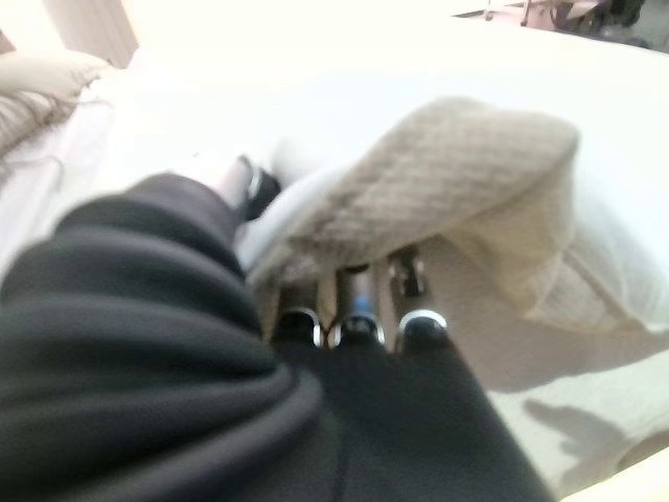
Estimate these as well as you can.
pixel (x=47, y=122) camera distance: 85.2 centimeters.
